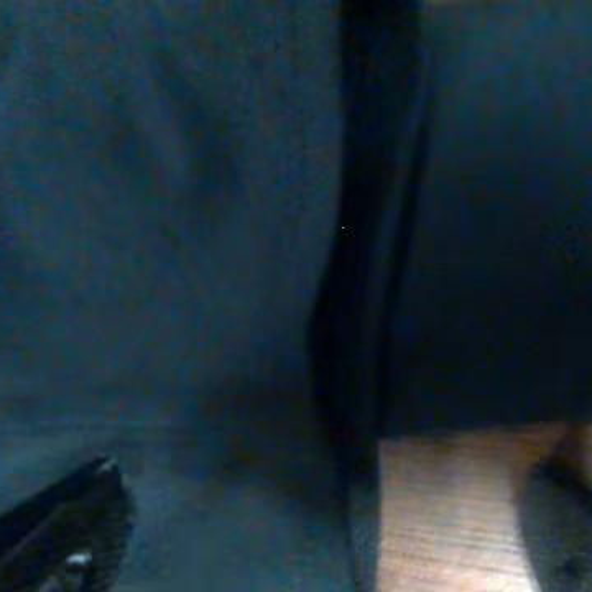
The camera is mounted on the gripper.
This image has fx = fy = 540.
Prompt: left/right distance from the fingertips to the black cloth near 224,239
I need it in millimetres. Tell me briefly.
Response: Around 20 mm left.

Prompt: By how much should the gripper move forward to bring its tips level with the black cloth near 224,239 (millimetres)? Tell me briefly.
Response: Looks like 28 mm.

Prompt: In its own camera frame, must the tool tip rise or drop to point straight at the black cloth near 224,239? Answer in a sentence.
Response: Camera frame says up.

